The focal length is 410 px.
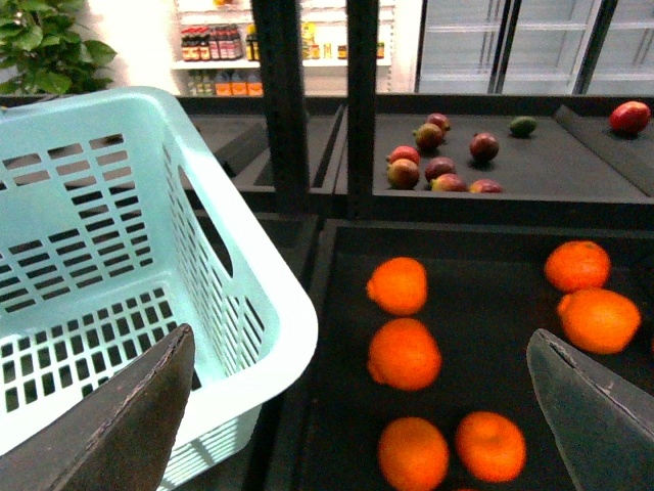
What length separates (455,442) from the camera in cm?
46.1

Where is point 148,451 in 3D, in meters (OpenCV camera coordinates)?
(-0.035, 0.040, 0.079)

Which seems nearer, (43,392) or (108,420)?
(108,420)

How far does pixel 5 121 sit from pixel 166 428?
31.1 cm

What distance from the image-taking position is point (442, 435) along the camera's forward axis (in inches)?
18.95

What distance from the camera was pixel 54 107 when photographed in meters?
0.302

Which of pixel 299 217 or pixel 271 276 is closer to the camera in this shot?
pixel 271 276

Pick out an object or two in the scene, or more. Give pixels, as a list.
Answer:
- distant avocado [521, 125]

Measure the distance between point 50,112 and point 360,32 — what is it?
0.411 metres

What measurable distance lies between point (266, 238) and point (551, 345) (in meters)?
0.163

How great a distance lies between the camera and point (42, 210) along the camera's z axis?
13.24 inches

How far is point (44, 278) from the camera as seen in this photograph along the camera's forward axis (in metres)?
0.371

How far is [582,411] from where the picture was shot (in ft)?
0.266

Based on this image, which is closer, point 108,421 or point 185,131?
point 108,421

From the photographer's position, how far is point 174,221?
37.2 cm

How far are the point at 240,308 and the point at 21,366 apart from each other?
25.8 cm

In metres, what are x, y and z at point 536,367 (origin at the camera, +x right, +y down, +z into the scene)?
(0.050, 0.028, 0.097)

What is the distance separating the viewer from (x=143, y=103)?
0.323 meters
